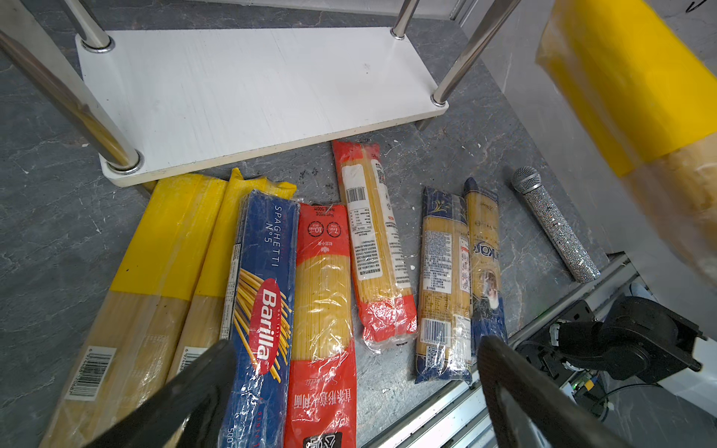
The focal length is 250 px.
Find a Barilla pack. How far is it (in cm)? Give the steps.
Pixel: (262, 319)
Endpoints: (231, 318), (292, 323)
Span in pixels = sqrt((292 - 231)^2 + (323 - 318)^2) = 61 px
Real span ≈ 6.3 cm
Depth = focal length * real span / span in pixels = 250 * 6.3 / 61 = 25.8 cm
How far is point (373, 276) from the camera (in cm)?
33.4
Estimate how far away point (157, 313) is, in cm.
24.9
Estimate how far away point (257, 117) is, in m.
0.331
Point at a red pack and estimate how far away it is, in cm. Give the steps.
Pixel: (322, 377)
Endpoints: (294, 326), (352, 327)
Span in pixels = sqrt((352 - 294)^2 + (327 - 326)^2) = 58 px
Real span ≈ 6.9 cm
Depth = focal length * real span / span in pixels = 250 * 6.9 / 58 = 29.7 cm
